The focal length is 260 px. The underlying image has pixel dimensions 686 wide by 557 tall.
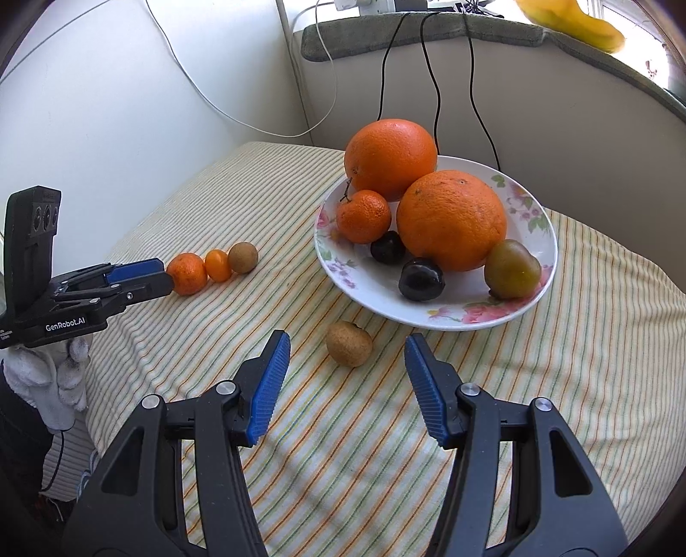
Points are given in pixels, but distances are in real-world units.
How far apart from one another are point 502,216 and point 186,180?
1.485 feet

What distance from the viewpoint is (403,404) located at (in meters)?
0.130

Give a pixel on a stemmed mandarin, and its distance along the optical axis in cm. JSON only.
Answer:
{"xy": [363, 217], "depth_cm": 16.3}

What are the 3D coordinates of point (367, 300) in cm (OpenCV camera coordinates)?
(1.2, 1.6, 13.9)

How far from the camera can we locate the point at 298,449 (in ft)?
0.388

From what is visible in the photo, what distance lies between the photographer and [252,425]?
0.206 ft

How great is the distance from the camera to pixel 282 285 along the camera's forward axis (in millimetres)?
197

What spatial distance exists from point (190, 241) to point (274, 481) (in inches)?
9.84

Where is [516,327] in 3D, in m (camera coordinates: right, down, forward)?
(0.112, 0.037, 0.144)

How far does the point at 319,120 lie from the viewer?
1.628ft

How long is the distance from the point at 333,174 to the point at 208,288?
0.178m

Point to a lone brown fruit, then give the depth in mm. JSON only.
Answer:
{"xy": [348, 349], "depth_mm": 136}

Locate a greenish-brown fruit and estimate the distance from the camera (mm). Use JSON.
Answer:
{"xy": [512, 269], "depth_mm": 119}

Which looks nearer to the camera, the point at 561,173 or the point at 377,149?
the point at 377,149

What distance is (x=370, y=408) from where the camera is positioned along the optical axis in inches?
5.19

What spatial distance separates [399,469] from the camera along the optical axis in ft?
0.343

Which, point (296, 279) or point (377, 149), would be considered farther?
point (296, 279)

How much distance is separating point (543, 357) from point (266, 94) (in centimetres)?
56.6

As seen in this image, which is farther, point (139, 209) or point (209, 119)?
point (209, 119)

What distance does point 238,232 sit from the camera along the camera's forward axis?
25.3 cm
